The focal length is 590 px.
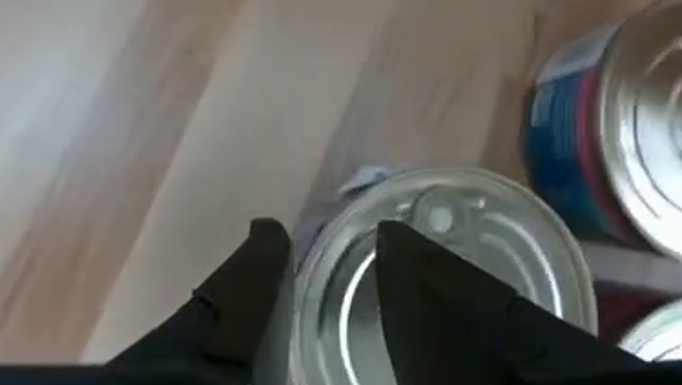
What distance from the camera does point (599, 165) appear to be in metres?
0.179

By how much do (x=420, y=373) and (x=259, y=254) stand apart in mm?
28

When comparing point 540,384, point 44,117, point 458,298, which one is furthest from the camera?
point 44,117

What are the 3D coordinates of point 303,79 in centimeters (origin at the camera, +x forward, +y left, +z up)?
(18.9, 1.2, 3.7)

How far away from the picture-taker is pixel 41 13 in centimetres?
16.4

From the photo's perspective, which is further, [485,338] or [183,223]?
[183,223]

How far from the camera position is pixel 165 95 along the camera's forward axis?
17.6 cm

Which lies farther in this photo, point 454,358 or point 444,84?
point 444,84

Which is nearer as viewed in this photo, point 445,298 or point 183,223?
point 445,298

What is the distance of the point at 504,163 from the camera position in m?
0.211

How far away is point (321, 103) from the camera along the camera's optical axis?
0.627 ft

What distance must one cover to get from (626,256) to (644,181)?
5.4cm

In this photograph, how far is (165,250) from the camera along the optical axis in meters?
0.177

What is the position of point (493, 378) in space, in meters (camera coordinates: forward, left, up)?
(0.064, -0.015, -0.019)

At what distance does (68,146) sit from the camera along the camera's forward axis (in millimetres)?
167

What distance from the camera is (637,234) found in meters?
0.184

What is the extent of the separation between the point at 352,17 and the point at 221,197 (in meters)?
0.073

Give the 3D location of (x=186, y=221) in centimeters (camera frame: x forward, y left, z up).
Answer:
(17.9, 4.8, -0.9)

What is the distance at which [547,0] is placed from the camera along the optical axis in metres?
0.216

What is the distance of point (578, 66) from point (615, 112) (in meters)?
0.019

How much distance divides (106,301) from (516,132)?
5.79 inches

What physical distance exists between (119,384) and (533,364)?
42mm

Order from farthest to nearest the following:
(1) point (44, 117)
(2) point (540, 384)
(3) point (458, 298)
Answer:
(1) point (44, 117), (3) point (458, 298), (2) point (540, 384)
